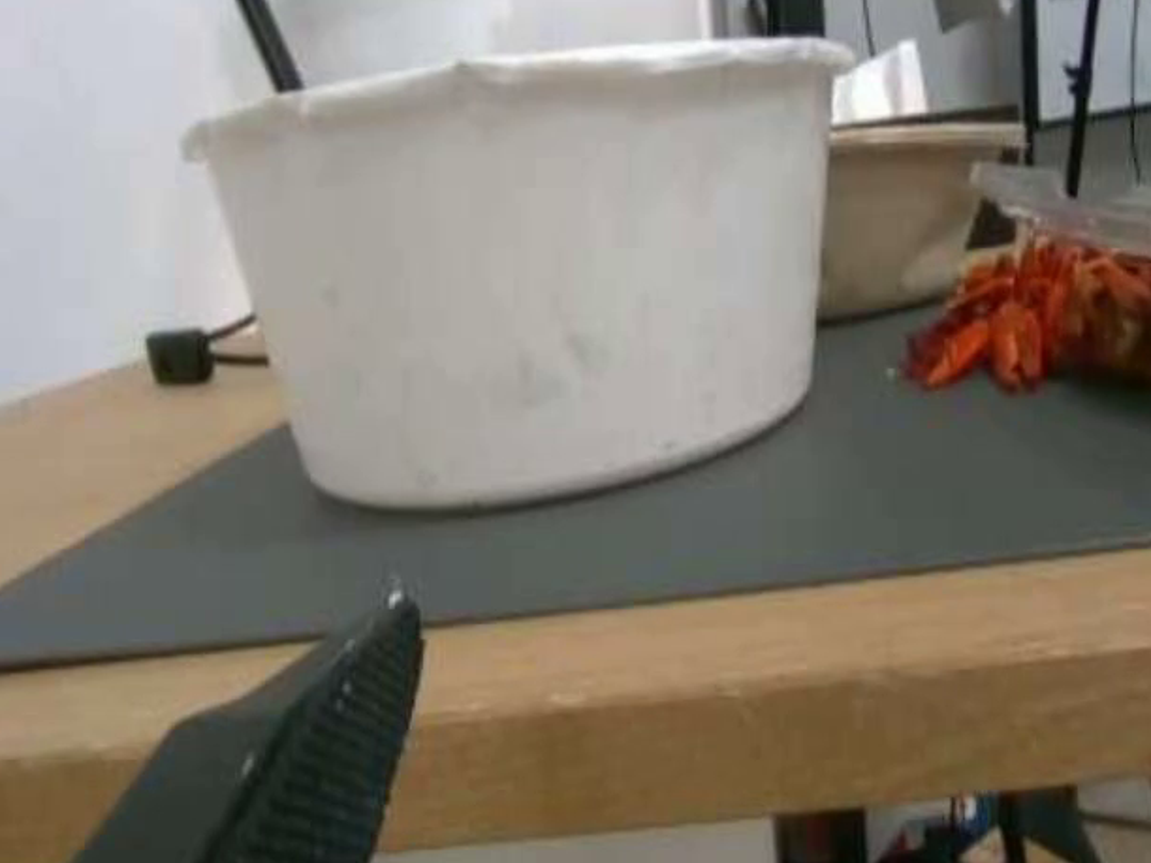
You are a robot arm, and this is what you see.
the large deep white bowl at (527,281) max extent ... 18.5 centimetres
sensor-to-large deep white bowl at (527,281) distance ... 25.0 centimetres
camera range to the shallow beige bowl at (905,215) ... 46.0 centimetres
